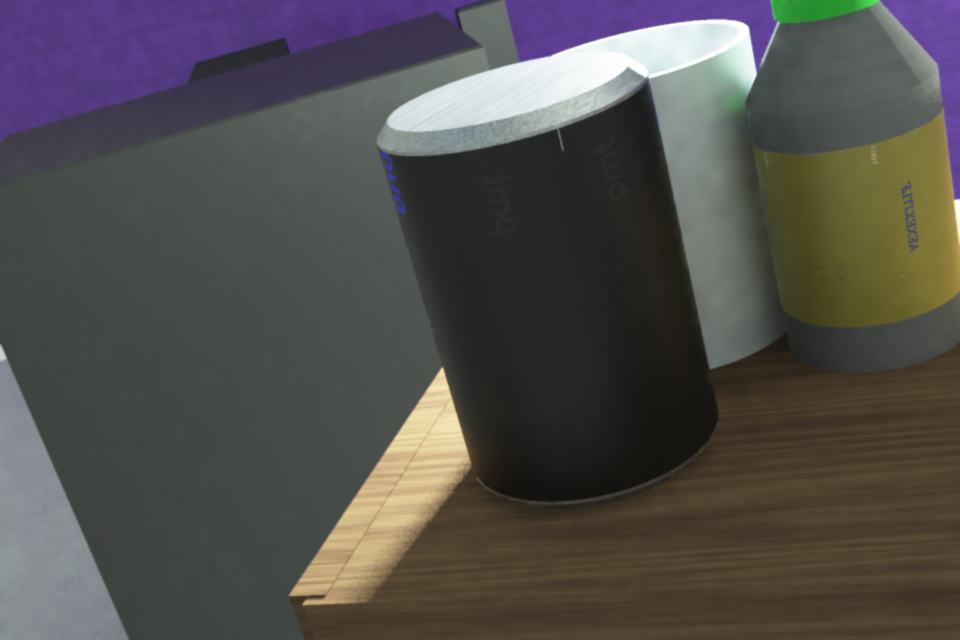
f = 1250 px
Less than 7 in from the camera: is that where the spot at (797, 592) is?
No

Less than 28 in from the camera: is that where the can at (555, 277) is?
Yes

Less than 20 in from the camera: is that where the spot at (670, 240) is?
Yes

Less than 7 in from the camera: is that where the spot at (730, 409) is?
No

Less than 32 in from the camera: is that where the spot at (287, 622) is?
No

Less than 8 in from the camera: is that where the spot at (807, 331) is?
No

The spot at (804, 318) — depth, in inches? Roughly is fine. Tell me briefly.
Close to 15 in.

Say how far the spot at (670, 240) is from the spot at (287, 622). Measure in inches. Roughly is fine. Tell me briefly.
About 72 in.

